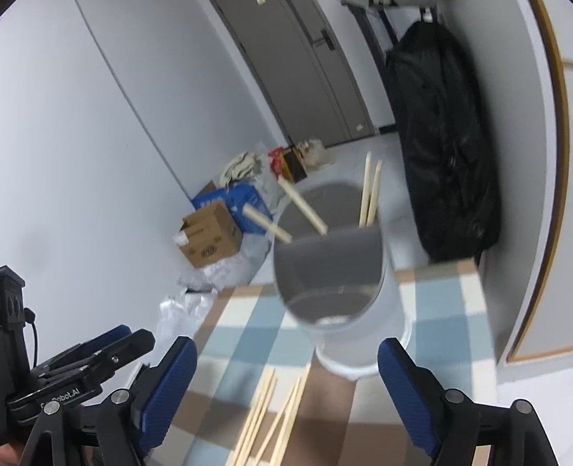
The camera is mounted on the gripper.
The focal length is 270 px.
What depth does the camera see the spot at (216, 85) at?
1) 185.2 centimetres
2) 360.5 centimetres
1
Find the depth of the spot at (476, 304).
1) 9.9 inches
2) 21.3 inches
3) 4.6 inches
1
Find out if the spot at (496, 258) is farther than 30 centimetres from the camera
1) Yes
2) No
1
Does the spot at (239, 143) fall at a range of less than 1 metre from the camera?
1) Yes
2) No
2
